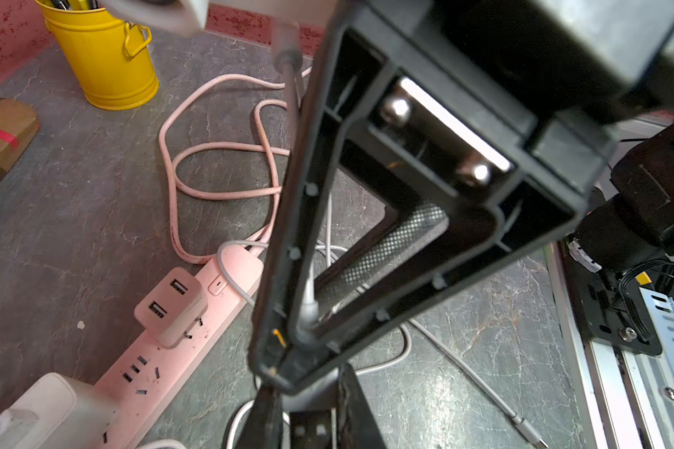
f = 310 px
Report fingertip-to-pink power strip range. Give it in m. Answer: 0.182 metres.
